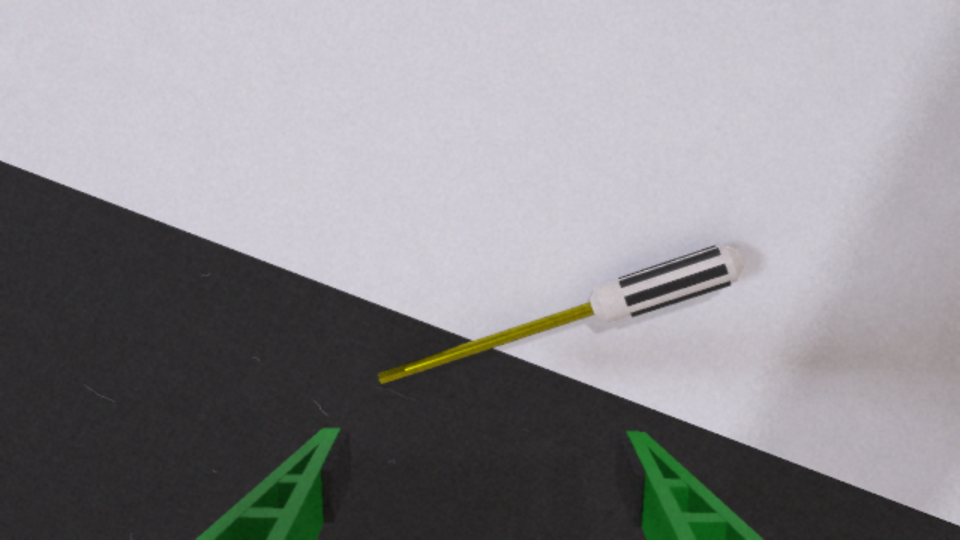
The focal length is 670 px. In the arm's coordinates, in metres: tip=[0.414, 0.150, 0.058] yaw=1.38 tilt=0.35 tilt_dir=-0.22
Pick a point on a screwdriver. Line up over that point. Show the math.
Screwdriver: pixel (609, 302)
Spot straight below the gripper: (486, 308)
Error right in the picture ≈ 0.036 m
Error up in the picture ≈ 0.010 m
Picture right, in the arm's axes = (cos(yaw), sin(yaw)) = (cos(1.38), sin(1.38)) = (0.190, 0.982)
Picture up, in the arm's axes = (-sin(yaw), cos(yaw)) = (-0.982, 0.190)
Move = error right × picture right + error up × picture up = 0.036 × (0.190, 0.982) + 0.010 × (-0.982, 0.190) = (-0.003, 0.037) m
Target = tip + move = (0.414, 0.150) + (-0.003, 0.037) = (0.411, 0.187) m
Length of the move = √((-0.003)² + 0.037²) = 0.037 m
Lined up before moving (within 0.02 m)? 0.037 ≥ 0.02, so no
